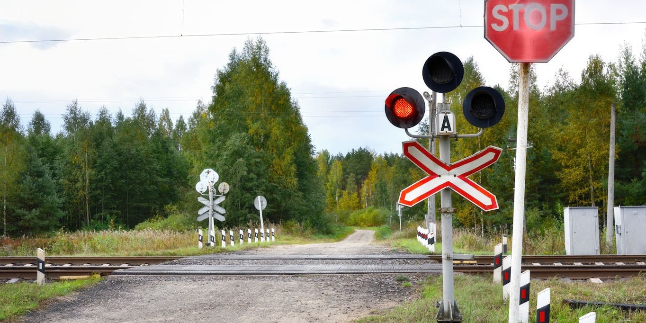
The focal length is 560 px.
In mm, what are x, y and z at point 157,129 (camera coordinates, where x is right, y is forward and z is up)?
(-20369, 69064, 3943)

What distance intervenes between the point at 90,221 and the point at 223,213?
37596mm

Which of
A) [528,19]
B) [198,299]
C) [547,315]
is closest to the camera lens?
[528,19]

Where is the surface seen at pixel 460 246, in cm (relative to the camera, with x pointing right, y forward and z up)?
(478, 1980, -294)

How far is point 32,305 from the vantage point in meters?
9.23

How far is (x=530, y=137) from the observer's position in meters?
42.5

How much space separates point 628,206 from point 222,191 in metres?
15.4

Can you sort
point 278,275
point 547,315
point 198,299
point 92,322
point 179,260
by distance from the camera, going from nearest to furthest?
point 547,315
point 92,322
point 198,299
point 278,275
point 179,260

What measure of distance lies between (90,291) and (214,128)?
32.0 meters

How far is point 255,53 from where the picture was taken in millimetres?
44014

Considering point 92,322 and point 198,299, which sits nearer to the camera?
point 92,322

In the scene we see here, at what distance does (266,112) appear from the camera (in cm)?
4282

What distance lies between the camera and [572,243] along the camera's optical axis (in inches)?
688

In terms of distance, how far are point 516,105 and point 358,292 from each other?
121 ft

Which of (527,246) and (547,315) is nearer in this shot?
(547,315)

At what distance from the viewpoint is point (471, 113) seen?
5694 mm

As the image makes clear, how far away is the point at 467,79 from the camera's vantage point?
45.7 metres

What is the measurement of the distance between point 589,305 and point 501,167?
3476 cm

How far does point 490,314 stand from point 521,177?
3.53 m

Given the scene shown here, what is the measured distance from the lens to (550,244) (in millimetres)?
19220

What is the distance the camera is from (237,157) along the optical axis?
39.9m

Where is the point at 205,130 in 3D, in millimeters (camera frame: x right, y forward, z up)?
(-9078, 43252, 2354)

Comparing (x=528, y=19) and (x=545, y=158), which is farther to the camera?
(x=545, y=158)
